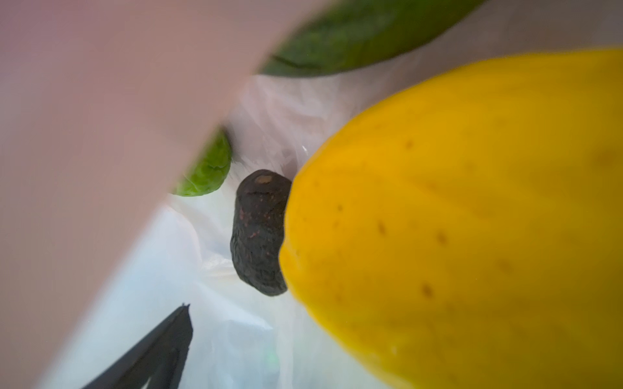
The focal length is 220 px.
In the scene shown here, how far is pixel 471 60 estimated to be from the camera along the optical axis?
62 mm

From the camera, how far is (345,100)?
3.72 inches

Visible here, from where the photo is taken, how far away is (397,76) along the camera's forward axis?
0.077 m

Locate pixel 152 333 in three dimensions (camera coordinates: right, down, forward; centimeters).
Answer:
(-5.0, 4.6, 7.6)

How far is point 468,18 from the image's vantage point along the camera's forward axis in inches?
2.33

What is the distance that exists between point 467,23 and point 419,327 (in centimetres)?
7.4

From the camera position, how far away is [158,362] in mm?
74

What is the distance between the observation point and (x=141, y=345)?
0.234ft

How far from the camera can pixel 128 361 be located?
0.066 m

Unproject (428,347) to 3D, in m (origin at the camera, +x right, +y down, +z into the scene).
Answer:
(0.028, 0.030, 0.046)

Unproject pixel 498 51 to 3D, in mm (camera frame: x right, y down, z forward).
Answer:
(54, -36, 58)

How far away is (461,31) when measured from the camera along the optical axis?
2.40 inches

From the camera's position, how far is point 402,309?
0.155 ft
